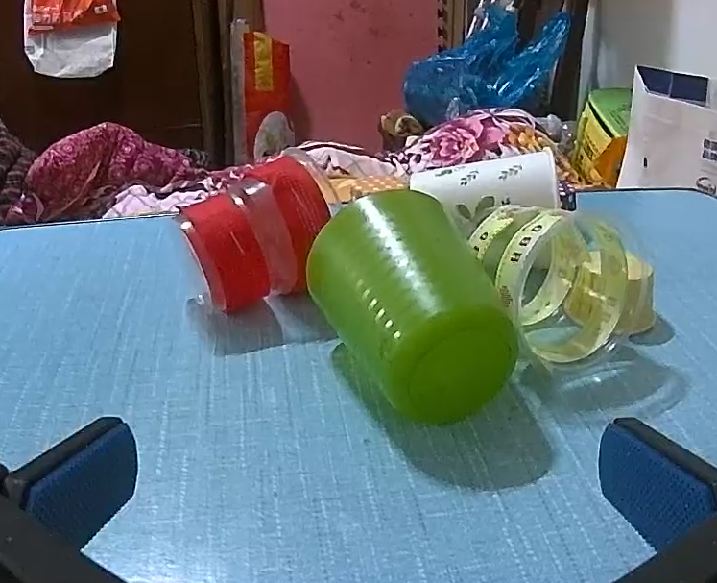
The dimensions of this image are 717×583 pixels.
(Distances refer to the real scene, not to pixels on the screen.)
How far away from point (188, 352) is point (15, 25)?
247.3 centimetres

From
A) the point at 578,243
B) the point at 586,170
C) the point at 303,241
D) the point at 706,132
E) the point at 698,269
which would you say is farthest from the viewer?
the point at 586,170

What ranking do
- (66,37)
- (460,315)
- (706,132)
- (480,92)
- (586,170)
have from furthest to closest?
(66,37)
(480,92)
(586,170)
(706,132)
(460,315)

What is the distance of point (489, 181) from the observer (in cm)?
37.9

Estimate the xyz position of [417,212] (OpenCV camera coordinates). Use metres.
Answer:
(0.025, -0.033, 0.299)

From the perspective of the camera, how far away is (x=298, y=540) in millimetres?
232

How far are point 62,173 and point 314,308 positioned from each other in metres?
0.946

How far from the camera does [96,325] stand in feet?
1.180

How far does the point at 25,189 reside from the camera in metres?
1.193

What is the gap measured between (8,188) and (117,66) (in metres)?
1.268

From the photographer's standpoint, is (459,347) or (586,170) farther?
(586,170)

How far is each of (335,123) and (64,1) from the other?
1.241 metres

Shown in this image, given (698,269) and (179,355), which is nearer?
(179,355)

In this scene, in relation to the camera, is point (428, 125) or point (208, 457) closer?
point (208, 457)

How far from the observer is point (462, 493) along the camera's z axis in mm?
251

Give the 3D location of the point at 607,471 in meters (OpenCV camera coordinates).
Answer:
(0.051, 0.037, 0.139)

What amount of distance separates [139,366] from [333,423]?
10.1 cm

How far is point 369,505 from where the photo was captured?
24.7 cm

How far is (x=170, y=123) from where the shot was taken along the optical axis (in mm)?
2504

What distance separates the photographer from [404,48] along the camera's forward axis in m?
2.885

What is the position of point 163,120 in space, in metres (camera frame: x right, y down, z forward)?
(-0.712, -0.618, 2.493)

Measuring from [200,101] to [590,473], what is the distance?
245.0cm

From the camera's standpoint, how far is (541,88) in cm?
158.1
